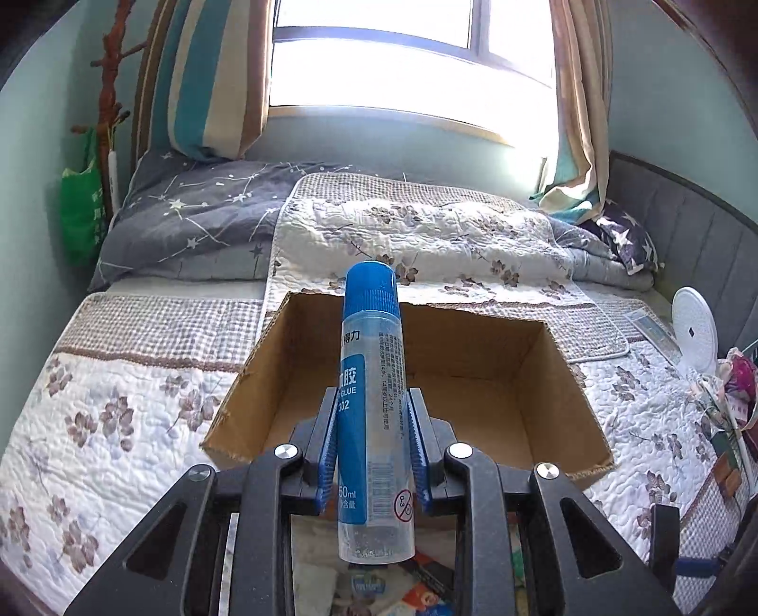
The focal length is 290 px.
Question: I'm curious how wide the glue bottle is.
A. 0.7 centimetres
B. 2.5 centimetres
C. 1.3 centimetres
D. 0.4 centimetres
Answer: B. 2.5 centimetres

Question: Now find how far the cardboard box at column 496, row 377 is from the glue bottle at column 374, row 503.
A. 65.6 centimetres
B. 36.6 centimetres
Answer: B. 36.6 centimetres

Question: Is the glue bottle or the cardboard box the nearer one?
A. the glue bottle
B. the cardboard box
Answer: A. the glue bottle

